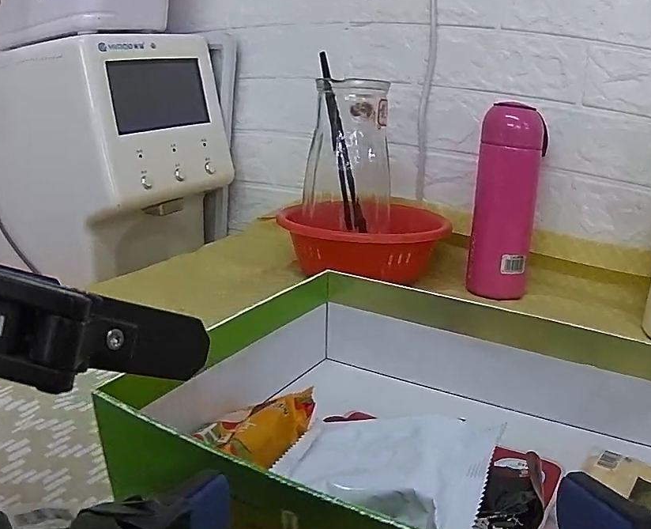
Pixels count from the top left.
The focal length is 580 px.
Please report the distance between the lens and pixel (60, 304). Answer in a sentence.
Relative to the camera, pixel (60, 304) sits at a depth of 0.125 m.
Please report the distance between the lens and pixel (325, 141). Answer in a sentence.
Relative to the camera, pixel (325, 141) sits at a depth of 0.604 m.
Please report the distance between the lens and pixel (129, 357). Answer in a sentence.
Relative to the camera, pixel (129, 357) sits at a depth of 0.153 m.
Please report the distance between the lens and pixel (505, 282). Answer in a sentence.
Relative to the camera, pixel (505, 282) sits at a depth of 0.582 m.
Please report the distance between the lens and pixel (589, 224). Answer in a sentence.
Relative to the camera, pixel (589, 224) sits at a depth of 0.604 m.
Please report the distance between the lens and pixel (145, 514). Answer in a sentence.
Relative to the camera, pixel (145, 514) sits at a depth of 0.094 m.
